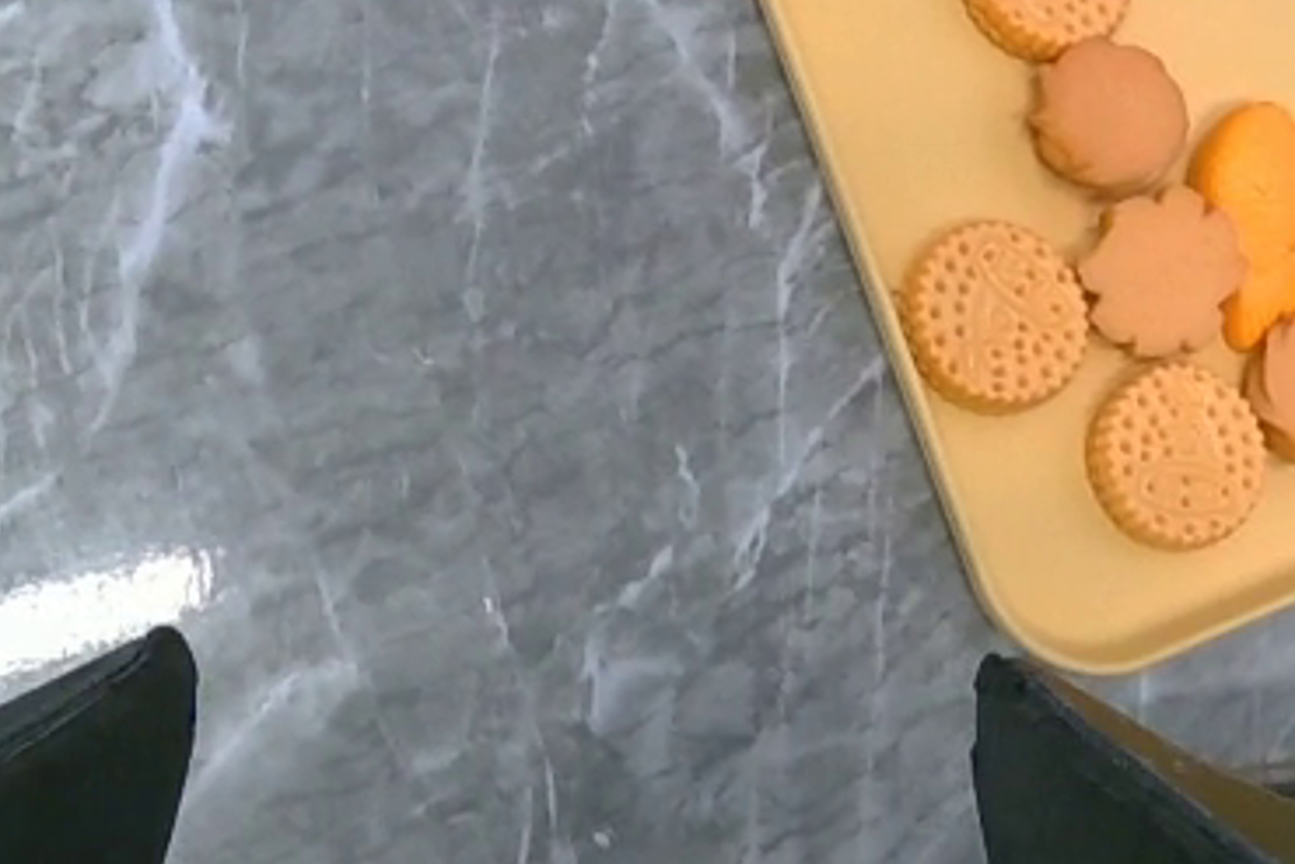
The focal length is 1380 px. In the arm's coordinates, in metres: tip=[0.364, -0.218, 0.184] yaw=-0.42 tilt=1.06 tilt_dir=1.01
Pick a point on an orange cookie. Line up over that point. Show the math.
Orange cookie: pixel (1177, 452)
Where the gripper would land: (428, 705)
Offset right in the picture: about 0.184 m
Offset up in the picture: about 0.066 m
Picture right, in the arm's axes = (cos(yaw), sin(yaw)) = (cos(-0.42), sin(-0.42)) = (0.913, -0.408)
Picture up, in the arm's axes = (-sin(yaw), cos(yaw)) = (0.408, 0.913)
Move = offset right * picture right + offset up * picture up = 0.184 * (0.913, -0.408) + 0.066 * (0.408, 0.913) = (0.195, -0.015) m
Goal = tip + move = (0.364, -0.218) + (0.195, -0.015) = (0.559, -0.233) m
Length of the move = sqrt(0.195^2 + (-0.015)^2) = 0.196 m
Lined up before moving (within 0.02 m)? 0.196 >= 0.02, so no
